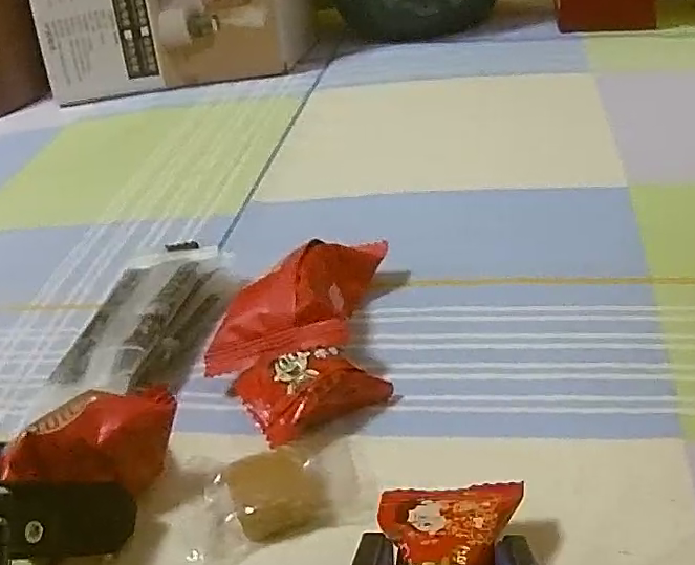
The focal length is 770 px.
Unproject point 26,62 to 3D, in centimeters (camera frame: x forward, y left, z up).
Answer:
(57.9, 25.9, 18.0)

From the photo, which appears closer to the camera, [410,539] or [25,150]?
[410,539]

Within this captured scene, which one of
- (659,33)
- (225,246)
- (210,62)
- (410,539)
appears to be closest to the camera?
(410,539)

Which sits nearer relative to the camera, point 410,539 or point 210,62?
point 410,539

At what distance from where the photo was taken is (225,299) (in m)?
0.290

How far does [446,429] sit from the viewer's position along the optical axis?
0.216 meters

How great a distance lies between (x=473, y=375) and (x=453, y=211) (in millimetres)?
106

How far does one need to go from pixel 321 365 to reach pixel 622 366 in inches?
3.51

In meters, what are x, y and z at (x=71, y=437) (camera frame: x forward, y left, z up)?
(0.199, 0.074, -0.040)

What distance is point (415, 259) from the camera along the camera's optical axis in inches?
11.61

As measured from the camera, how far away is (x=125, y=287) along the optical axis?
0.282m

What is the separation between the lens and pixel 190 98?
20.35 inches

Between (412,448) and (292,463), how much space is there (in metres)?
0.034

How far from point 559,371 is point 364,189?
15.4cm

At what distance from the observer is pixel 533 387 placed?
0.224 m

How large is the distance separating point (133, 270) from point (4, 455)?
109mm

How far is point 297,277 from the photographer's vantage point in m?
0.250

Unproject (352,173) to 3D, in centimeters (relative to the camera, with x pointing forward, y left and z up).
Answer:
(37.1, -0.2, 5.2)

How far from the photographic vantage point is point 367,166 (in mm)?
374

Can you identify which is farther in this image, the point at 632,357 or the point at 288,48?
the point at 288,48

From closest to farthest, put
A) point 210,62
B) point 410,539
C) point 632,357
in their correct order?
point 410,539, point 632,357, point 210,62

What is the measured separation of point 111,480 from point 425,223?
16.9cm

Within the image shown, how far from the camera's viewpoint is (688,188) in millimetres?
305
